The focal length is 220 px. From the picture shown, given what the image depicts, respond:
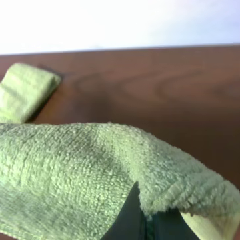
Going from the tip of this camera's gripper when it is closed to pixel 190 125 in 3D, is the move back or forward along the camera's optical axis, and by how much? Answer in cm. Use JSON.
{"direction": "forward", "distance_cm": 24.4}

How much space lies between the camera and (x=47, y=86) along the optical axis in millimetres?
517

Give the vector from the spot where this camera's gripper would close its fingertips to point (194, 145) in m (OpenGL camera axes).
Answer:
(0.102, -0.005, -0.226)

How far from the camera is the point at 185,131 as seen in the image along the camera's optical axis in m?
0.337

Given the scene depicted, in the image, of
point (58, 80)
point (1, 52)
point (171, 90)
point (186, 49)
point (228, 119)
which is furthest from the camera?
point (1, 52)

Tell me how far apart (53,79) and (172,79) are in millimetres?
287

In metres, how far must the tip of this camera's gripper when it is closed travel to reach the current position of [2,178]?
0.109

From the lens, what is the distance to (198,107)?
0.346 m

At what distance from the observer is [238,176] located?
272mm

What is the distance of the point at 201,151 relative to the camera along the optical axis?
311 millimetres

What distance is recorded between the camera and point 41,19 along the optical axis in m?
0.558

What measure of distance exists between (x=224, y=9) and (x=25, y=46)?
22.58 inches

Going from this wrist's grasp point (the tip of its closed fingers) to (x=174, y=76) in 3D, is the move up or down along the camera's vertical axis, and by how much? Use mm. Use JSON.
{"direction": "up", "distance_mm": 116}

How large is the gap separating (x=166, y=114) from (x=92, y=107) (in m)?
0.161

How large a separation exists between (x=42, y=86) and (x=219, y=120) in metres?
0.391

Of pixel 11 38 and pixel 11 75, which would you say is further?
pixel 11 38

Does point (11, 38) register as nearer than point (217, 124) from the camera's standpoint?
No

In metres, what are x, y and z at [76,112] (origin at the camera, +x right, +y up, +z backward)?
(-0.088, 0.015, -0.466)

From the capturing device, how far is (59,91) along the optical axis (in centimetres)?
52.8

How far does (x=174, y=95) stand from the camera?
380 mm

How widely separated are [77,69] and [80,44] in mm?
87

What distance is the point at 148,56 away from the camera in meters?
0.456

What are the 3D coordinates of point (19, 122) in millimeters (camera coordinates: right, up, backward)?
(-215, -5, -496)

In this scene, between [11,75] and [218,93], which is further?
[11,75]

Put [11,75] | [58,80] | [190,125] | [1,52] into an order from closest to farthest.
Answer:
[190,125], [58,80], [11,75], [1,52]

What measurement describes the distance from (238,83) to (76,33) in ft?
1.321

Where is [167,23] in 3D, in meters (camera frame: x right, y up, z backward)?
(0.097, 0.195, -0.427)
